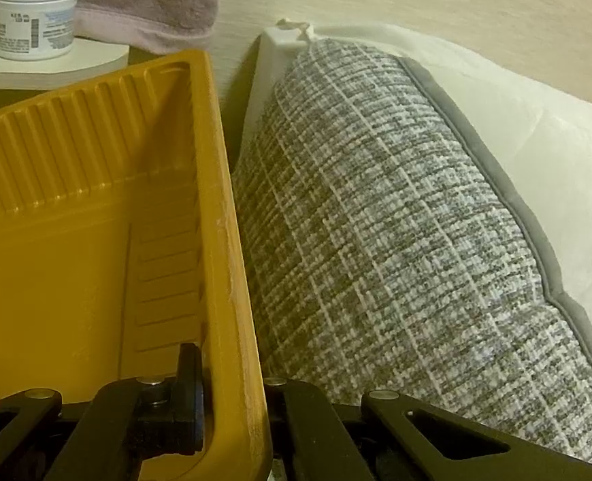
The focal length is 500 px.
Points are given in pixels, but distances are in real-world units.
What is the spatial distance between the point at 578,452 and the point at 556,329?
0.178ft

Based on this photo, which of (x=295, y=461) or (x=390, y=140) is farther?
(x=390, y=140)

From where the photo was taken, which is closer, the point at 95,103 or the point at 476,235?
the point at 476,235

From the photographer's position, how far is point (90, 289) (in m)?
0.239

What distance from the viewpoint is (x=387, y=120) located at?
0.838 ft

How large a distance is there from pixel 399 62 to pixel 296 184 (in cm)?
10.2

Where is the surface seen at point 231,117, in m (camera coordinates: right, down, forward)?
(-0.061, -0.120, 0.483)

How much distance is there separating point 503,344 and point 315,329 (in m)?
0.088

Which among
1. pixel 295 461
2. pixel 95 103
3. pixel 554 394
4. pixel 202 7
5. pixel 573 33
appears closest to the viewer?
pixel 295 461

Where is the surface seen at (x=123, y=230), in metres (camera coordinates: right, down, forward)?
(-0.095, -0.006, 0.269)

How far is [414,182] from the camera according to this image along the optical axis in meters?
0.237

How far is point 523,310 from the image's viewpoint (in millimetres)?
199

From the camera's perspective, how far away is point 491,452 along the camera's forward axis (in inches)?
2.71

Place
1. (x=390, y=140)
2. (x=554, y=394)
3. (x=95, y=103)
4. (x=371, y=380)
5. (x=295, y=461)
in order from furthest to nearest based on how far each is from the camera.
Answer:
(x=95, y=103) → (x=390, y=140) → (x=371, y=380) → (x=554, y=394) → (x=295, y=461)

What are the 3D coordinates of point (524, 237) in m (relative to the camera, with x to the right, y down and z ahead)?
(0.108, -0.001, 0.221)

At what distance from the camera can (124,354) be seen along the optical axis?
20.2 cm

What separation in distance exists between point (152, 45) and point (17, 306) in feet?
0.768

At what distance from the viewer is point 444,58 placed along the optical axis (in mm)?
356

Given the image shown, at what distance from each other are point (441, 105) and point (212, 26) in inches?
8.27

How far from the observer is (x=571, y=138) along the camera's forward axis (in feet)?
1.270

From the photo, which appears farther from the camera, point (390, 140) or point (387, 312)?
point (390, 140)

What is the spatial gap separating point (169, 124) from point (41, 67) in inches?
4.10

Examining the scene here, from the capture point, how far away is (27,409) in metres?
0.071
